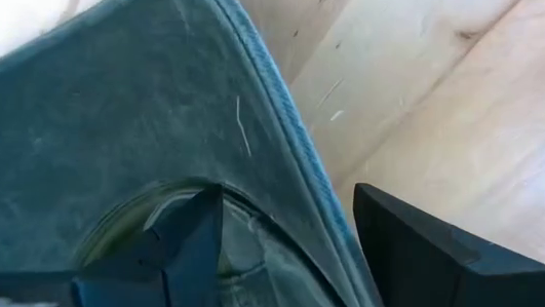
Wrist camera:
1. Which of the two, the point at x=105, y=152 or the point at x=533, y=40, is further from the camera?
The point at x=105, y=152
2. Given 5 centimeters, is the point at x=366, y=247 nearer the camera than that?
No
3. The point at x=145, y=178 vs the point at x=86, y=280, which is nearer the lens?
The point at x=86, y=280
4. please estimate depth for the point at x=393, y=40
About 12 centimeters
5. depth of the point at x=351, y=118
About 14 centimeters
